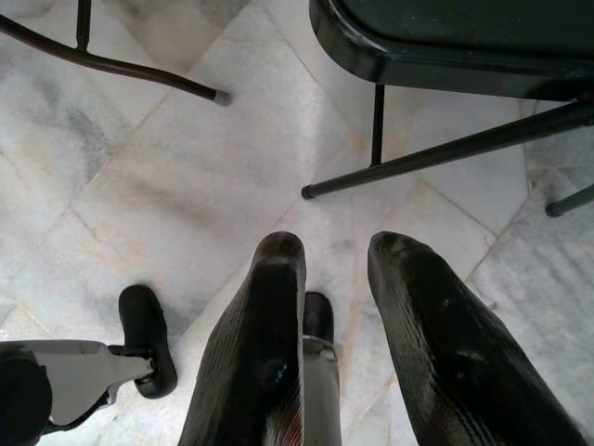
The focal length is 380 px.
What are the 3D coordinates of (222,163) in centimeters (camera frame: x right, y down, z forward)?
(-13.9, -10.6, 68.8)

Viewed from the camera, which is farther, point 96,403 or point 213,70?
point 213,70

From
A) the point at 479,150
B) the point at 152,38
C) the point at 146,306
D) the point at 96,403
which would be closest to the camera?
the point at 479,150

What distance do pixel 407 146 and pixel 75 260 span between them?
640 millimetres

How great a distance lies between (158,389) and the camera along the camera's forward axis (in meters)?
0.612

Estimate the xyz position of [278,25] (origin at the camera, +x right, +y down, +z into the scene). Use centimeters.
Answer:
(-3.6, -37.2, 71.1)

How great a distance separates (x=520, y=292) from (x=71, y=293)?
0.798m

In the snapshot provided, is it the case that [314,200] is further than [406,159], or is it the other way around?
[314,200]

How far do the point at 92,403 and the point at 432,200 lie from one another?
1.920 ft

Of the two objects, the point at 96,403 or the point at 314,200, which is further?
the point at 314,200

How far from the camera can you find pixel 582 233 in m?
0.655

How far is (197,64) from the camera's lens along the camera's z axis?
28.03 inches

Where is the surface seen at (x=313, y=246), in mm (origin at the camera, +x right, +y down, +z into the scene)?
(27, 46, 666)

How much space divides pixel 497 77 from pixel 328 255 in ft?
1.474

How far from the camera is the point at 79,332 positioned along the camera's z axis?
0.668 m

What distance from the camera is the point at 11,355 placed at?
0.329 meters

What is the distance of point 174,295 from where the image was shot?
2.190 feet

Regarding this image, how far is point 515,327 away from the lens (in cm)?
64.6

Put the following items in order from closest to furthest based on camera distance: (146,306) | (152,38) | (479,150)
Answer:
(479,150)
(146,306)
(152,38)

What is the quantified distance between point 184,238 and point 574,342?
0.701 m

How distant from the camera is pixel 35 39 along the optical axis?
528 mm

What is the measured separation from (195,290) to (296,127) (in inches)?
13.60

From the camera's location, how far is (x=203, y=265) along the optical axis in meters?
0.670
